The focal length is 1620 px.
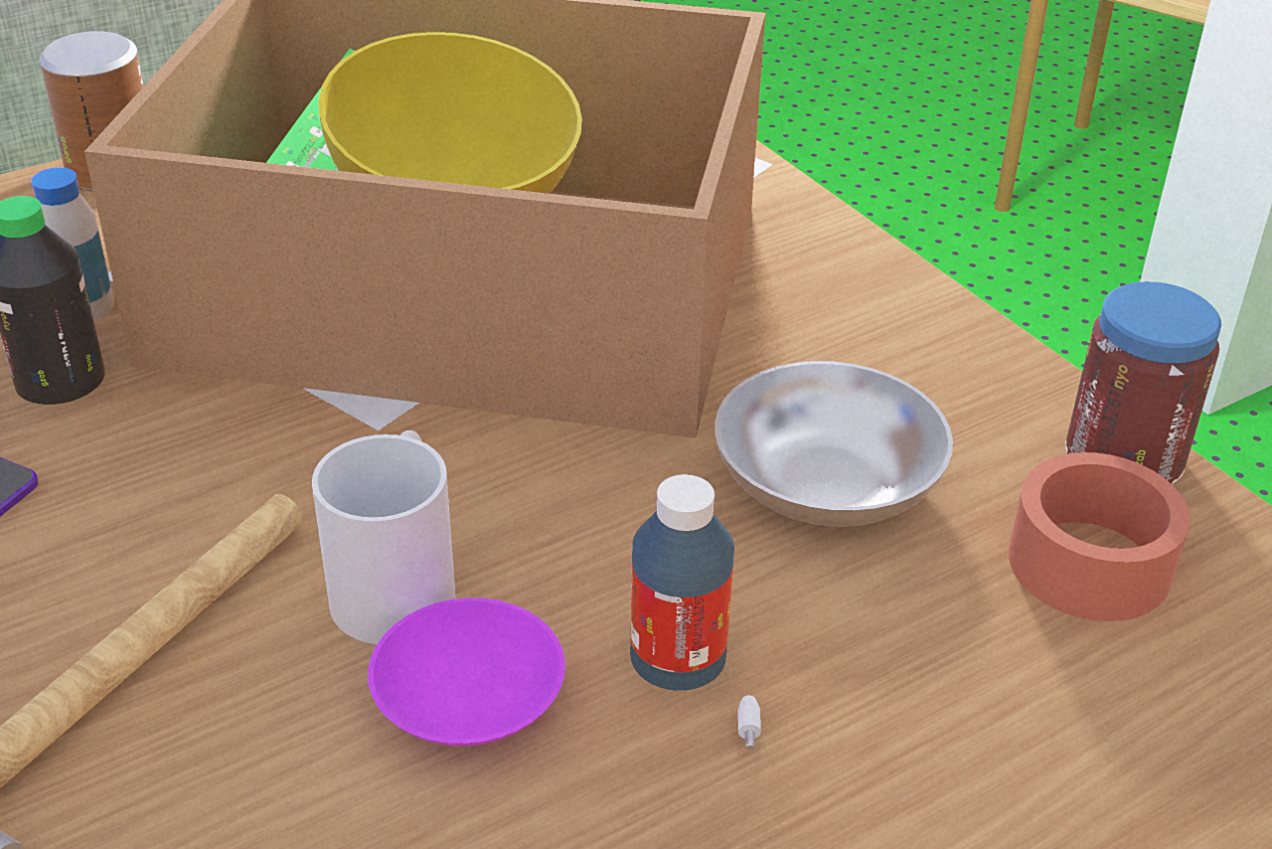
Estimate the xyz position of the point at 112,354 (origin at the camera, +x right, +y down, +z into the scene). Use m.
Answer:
(-0.370, -0.050, 1.147)

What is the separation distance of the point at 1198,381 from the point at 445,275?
47.3 centimetres

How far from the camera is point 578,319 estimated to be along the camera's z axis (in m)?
1.042

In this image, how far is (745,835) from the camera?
2.730 ft

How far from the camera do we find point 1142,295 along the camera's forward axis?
3.320 ft

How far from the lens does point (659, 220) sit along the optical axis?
3.233 ft

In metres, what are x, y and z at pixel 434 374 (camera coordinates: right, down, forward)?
(-0.135, -0.034, 1.091)

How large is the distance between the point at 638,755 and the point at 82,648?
32.5 centimetres

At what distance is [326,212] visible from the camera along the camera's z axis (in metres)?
1.026

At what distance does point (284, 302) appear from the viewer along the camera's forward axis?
1.077 m

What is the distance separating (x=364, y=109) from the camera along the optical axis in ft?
3.738

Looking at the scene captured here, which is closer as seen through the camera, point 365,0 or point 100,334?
point 100,334

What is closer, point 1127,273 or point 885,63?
point 1127,273

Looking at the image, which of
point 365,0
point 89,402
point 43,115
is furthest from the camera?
point 43,115

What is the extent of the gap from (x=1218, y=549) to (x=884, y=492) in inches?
8.18

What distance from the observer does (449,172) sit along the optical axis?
3.789 ft

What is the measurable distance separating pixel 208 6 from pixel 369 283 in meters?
0.621
